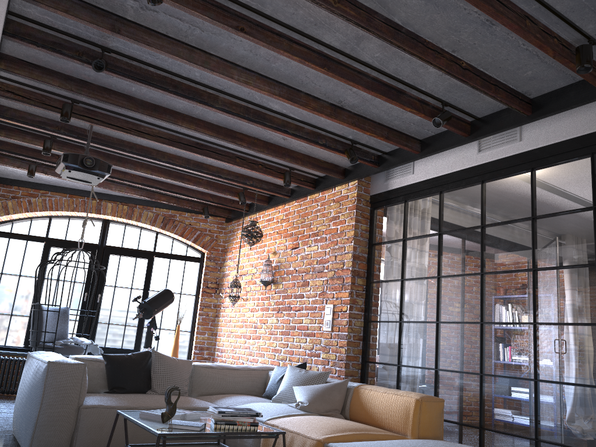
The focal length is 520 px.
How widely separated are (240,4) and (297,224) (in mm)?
3333

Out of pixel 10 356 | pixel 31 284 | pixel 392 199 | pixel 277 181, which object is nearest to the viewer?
pixel 392 199

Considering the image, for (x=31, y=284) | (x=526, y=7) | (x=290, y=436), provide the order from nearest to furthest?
1. (x=526, y=7)
2. (x=290, y=436)
3. (x=31, y=284)

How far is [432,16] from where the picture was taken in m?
2.86

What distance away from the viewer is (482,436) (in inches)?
145

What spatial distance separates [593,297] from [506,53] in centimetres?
161

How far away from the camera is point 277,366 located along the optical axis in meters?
5.00

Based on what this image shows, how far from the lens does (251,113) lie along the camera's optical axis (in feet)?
13.6

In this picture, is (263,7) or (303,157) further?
(303,157)

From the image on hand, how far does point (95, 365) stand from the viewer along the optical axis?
434 centimetres

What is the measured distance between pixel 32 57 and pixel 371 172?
9.74ft

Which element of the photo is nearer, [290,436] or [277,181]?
[290,436]

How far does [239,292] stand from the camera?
20.7ft

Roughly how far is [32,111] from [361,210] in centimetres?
318

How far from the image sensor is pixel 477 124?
3.99 meters

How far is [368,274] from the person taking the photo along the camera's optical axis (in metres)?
5.04

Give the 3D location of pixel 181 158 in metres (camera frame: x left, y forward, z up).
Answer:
(1.23, 5.42, 0.72)

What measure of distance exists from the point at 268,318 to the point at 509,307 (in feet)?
10.0

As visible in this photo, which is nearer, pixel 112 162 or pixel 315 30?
pixel 315 30

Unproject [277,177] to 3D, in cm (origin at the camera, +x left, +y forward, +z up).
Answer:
(21, 545, 52)

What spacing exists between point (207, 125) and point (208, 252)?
323cm

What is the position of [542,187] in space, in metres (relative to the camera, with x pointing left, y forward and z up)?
(-1.75, 3.69, 0.28)

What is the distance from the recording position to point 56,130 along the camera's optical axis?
4765 millimetres
